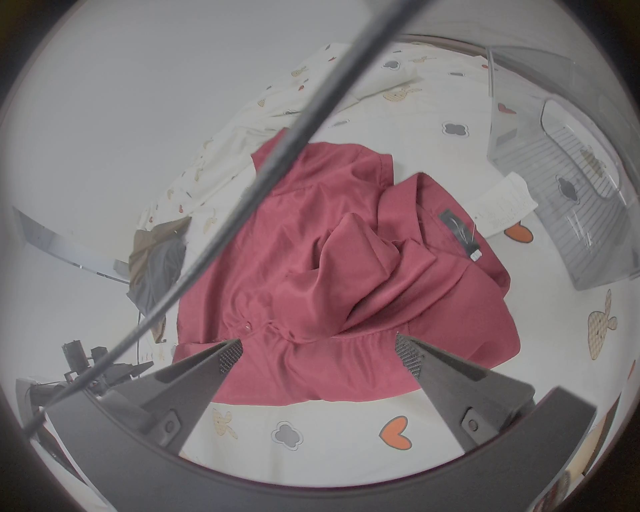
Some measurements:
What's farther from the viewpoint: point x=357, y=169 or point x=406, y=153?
point x=406, y=153
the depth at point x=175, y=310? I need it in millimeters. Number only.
435
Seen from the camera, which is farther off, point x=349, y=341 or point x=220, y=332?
point x=220, y=332
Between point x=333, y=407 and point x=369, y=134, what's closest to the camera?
point x=333, y=407
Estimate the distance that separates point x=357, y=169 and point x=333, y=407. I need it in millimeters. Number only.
283
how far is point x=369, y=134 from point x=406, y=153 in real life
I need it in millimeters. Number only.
92
